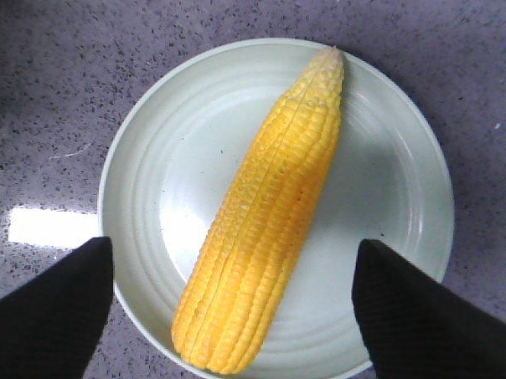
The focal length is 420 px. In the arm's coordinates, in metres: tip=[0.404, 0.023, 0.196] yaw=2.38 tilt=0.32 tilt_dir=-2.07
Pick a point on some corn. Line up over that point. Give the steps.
Corn: at (257, 233)
Going straight down, the gripper lands at: (249, 212)
Gap right in the image: about 0.005 m
Gap up in the image: about -0.009 m
Image right, in the arm's axes = (cos(yaw), sin(yaw)) = (cos(2.38), sin(2.38)) = (-0.724, 0.690)
Image up, in the arm's axes = (-sin(yaw), cos(yaw)) = (-0.690, -0.724)
Move = gap right * image right + gap up * image up = 0.005 * (-0.724, 0.690) + (-0.009) * (-0.690, -0.724) = (0.003, 0.010) m
New position = tip + move = (0.404, 0.023) + (0.003, 0.010) = (0.407, 0.033) m
Distance to move = sqrt(0.003^2 + 0.010^2) = 0.010 m
Lined up before the move (within 0.02 m)? 0.010 < 0.02, so yes
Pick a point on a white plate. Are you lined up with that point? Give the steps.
White plate: at (179, 146)
Going straight down, the gripper lands at: (249, 212)
Gap right in the image: about -0.044 m
Gap up in the image: about 0.033 m
Image right, in the arm's axes = (cos(yaw), sin(yaw)) = (cos(2.38), sin(2.38)) = (-0.724, 0.690)
Image up, in the arm's axes = (-sin(yaw), cos(yaw)) = (-0.690, -0.724)
Move = gap right * image right + gap up * image up = -0.044 * (-0.724, 0.690) + 0.033 * (-0.690, -0.724) = (0.009, -0.054) m
New position = tip + move = (0.404, 0.023) + (0.009, -0.054) = (0.413, -0.031) m
Distance to move = sqrt(0.009^2 + (-0.054)^2) = 0.055 m
Lined up (within 0.02 m)? 0.055 >= 0.02, so no
